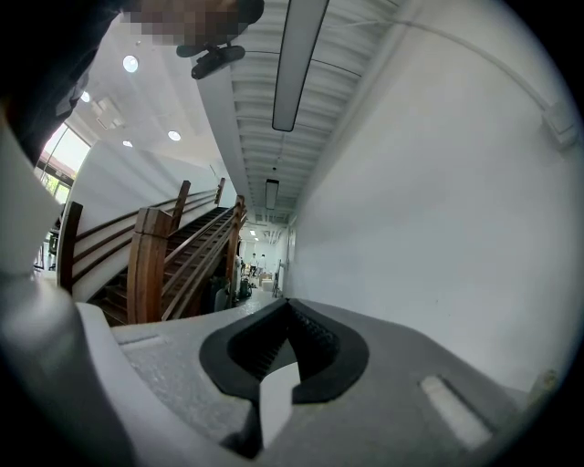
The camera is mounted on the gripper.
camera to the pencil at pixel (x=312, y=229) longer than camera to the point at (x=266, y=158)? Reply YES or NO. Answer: not in the image
What is the distance between the camera and the point at (x=315, y=247)? Answer in cm. Leave out the unit. Answer: 169
Less than 500 centimeters from the camera: is that where the point at (x=298, y=182) is? Reply YES or NO. Answer: YES
Do you see a wooden staircase anywhere? Reply YES or NO. Answer: YES
